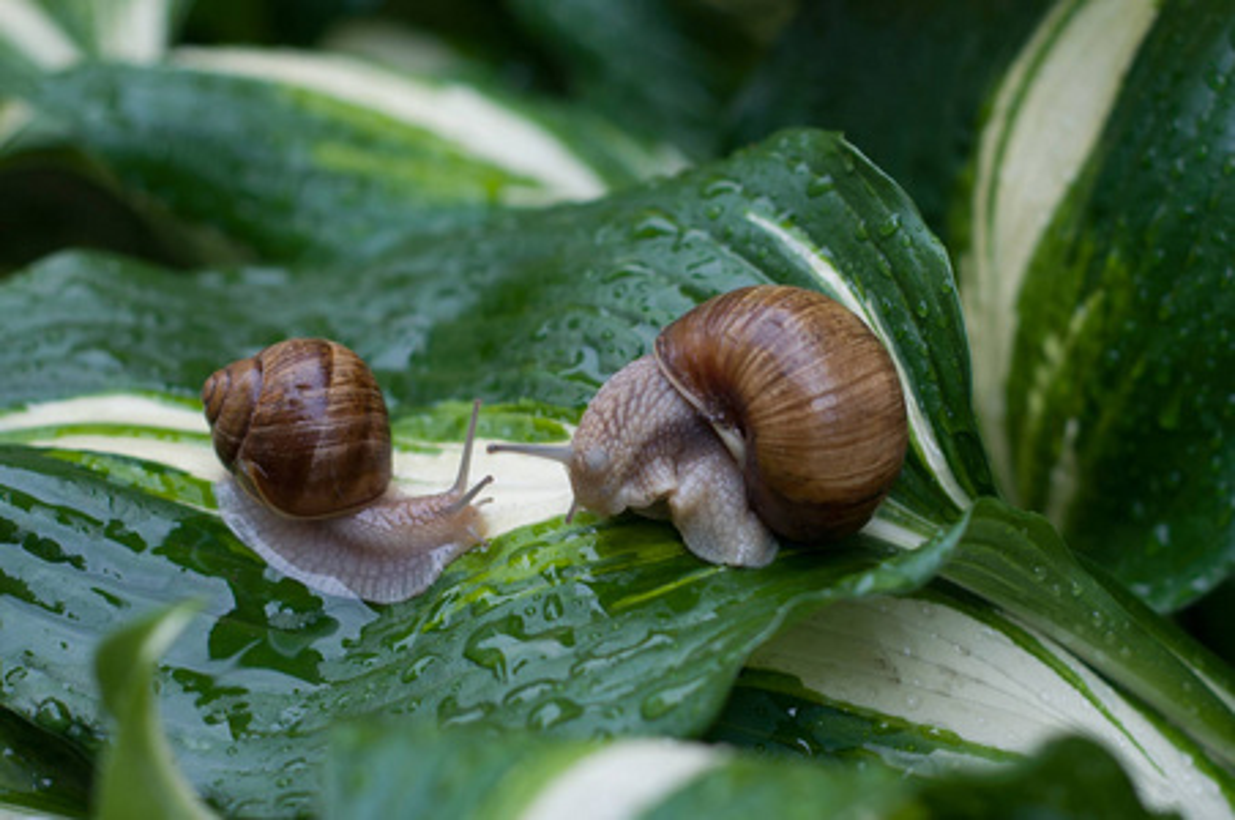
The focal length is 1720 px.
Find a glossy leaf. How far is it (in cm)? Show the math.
Position in the image: (329, 148)
Edges: (28, 99), (673, 165)
Apparent size = √((673 - 28)² + (165 - 99)²) = 648 px
True size ≈ 13.0 cm
Distance from the camera = focal length × true size / apparent size = 1720 × 13.0 / 648 = 34.5 cm
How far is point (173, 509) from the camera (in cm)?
26.2
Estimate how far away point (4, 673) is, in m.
0.245
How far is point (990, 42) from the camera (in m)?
0.309
